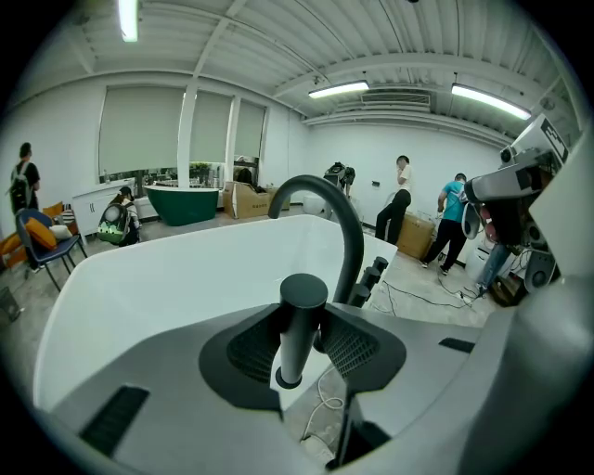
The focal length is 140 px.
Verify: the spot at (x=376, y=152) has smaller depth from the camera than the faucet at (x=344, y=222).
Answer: No.
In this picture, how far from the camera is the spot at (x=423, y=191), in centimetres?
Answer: Around 217.0 cm.
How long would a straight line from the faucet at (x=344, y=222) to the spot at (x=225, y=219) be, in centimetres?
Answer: Around 261.7 cm.
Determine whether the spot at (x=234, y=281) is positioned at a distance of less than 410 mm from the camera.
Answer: No.
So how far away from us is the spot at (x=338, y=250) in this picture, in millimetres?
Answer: Around 987 mm.
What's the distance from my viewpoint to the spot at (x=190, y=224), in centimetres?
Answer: Around 195.4 cm.
